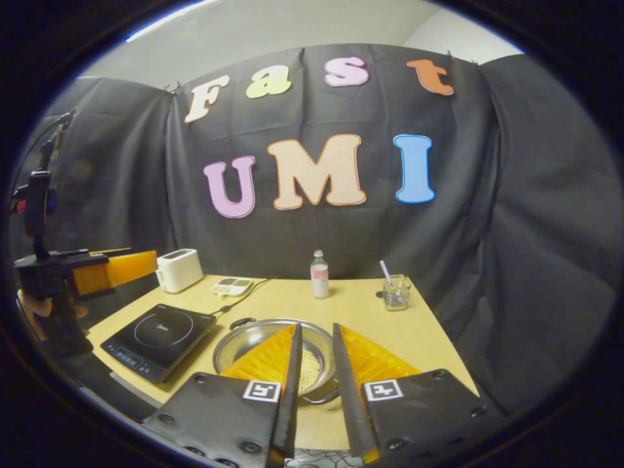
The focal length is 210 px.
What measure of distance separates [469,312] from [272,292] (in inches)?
37.46

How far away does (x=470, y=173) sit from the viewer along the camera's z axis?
2.171 feet

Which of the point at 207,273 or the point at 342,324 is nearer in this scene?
the point at 342,324

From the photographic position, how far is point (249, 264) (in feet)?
2.981

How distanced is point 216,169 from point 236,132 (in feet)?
0.696

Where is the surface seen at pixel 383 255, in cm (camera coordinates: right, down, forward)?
(29.9, 10.2, 82.5)

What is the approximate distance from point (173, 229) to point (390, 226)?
42.52 inches

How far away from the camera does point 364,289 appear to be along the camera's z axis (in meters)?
0.750

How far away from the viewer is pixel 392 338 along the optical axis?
461 mm

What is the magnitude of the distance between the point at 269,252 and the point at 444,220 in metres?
0.770

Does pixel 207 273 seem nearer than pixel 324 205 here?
No

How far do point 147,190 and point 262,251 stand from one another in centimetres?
71.3

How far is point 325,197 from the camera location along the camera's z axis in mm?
799

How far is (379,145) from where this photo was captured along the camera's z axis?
728mm

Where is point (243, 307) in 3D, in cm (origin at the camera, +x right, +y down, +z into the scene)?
(-23.3, 28.0, 63.3)

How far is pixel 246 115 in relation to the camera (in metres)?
0.762

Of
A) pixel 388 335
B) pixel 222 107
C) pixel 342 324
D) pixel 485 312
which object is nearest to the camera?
pixel 388 335

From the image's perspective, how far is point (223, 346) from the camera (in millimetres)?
361

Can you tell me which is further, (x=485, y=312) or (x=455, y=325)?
(x=455, y=325)

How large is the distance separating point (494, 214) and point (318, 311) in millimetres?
879

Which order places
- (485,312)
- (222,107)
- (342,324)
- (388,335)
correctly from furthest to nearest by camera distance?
1. (222,107)
2. (485,312)
3. (342,324)
4. (388,335)

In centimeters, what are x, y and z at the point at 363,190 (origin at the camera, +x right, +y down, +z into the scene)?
(19.8, -19.5, 77.8)

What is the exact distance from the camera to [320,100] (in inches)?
28.02
